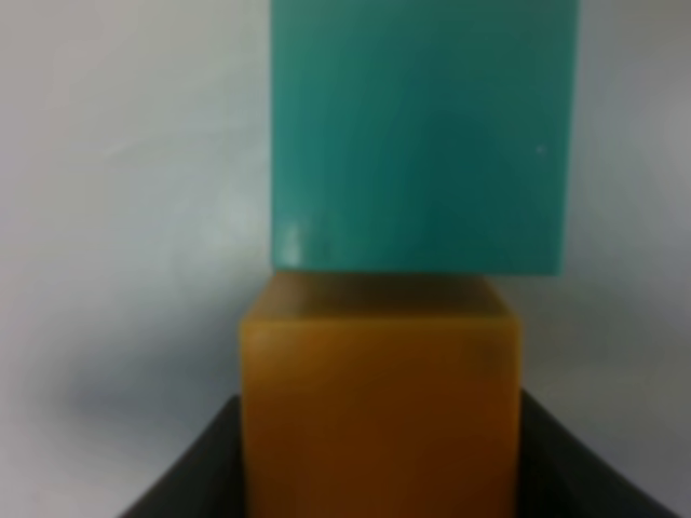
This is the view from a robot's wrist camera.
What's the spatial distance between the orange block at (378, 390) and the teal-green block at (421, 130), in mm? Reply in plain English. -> The orange block at (378, 390) and the teal-green block at (421, 130) are 39 mm apart.
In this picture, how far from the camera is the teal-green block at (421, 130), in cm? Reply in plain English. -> From the lens, the teal-green block at (421, 130) is about 9.4 cm away.
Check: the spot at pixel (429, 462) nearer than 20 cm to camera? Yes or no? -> Yes.
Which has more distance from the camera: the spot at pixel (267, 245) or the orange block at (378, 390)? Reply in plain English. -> In this photo, of the orange block at (378, 390) and the spot at pixel (267, 245), the more distant one is the spot at pixel (267, 245).
